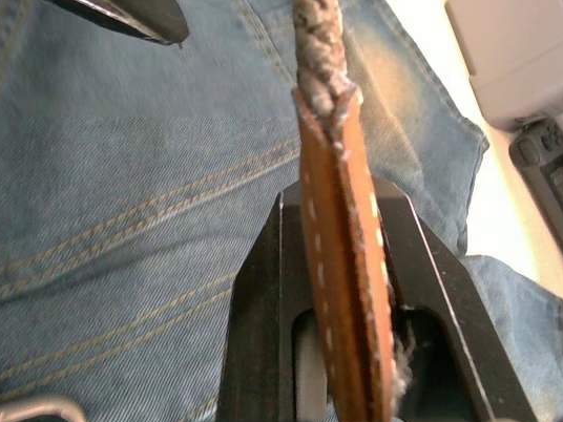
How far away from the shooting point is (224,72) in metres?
0.242

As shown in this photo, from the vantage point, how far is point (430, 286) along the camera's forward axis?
0.206 ft

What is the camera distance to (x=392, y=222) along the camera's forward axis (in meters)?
0.072

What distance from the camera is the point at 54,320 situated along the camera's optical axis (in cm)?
14.2

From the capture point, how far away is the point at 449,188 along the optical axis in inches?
13.57

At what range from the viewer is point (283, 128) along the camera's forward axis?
10.01 inches

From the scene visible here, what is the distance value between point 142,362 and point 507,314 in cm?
30.2

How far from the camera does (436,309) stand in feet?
0.197

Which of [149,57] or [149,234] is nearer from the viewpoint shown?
[149,234]

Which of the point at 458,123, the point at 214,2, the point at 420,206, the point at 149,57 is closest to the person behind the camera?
the point at 149,57

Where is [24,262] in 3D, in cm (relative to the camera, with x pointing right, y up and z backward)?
(-8.7, -1.8, -14.2)

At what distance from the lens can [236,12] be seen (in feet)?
0.886

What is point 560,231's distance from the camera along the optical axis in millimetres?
445

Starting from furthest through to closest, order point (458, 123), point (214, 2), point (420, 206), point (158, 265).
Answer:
point (458, 123) → point (420, 206) → point (214, 2) → point (158, 265)

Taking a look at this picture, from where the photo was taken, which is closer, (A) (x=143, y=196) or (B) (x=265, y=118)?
(A) (x=143, y=196)

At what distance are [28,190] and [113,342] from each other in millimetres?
63

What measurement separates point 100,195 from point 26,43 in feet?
0.235

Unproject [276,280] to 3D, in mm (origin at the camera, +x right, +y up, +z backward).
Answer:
(-1, -11, -65)

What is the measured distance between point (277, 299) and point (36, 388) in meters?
0.110

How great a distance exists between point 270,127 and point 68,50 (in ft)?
0.365

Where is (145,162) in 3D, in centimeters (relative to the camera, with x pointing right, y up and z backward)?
(-6.1, 2.2, -18.7)

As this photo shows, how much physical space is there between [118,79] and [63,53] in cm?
2.4

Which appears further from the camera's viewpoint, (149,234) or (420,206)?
(420,206)
